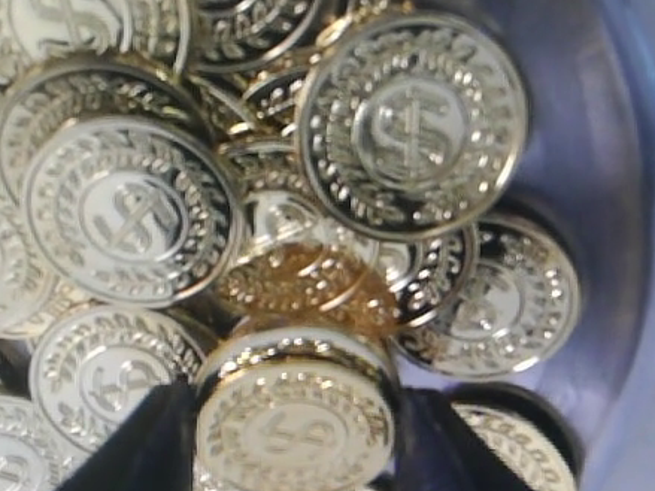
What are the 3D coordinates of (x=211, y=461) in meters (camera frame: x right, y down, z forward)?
(-0.018, 0.034, 0.115)

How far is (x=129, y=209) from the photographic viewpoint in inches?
4.50

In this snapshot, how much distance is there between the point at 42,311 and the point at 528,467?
95mm

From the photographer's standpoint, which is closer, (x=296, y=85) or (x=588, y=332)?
(x=296, y=85)

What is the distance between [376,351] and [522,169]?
3.7cm

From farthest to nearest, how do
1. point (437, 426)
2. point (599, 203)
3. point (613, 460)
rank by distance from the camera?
point (613, 460) > point (599, 203) > point (437, 426)

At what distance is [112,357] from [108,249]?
2.2 cm

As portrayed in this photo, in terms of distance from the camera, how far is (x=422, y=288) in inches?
4.90

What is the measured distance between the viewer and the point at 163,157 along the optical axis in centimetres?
11.1

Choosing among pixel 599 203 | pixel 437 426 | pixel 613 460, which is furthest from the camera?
pixel 613 460

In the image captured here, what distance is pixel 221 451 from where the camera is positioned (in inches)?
4.48

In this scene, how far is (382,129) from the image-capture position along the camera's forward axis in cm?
10.9

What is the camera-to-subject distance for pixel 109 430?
0.136m

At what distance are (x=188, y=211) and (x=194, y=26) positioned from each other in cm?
2.8

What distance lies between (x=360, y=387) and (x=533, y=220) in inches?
1.58

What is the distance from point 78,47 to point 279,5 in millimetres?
30

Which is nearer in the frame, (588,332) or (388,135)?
(388,135)

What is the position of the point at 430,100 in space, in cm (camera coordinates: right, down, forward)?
(1.5, -2.1, 10.9)

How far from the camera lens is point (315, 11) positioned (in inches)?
4.12

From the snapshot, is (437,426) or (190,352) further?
(190,352)

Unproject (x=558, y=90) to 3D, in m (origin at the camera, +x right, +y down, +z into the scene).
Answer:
(0.035, -0.023, 0.113)

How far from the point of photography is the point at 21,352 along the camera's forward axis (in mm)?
131

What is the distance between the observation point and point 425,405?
4.29 inches
